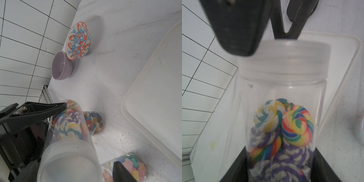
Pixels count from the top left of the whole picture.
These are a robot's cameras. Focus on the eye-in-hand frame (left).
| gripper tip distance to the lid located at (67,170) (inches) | 0.3 |
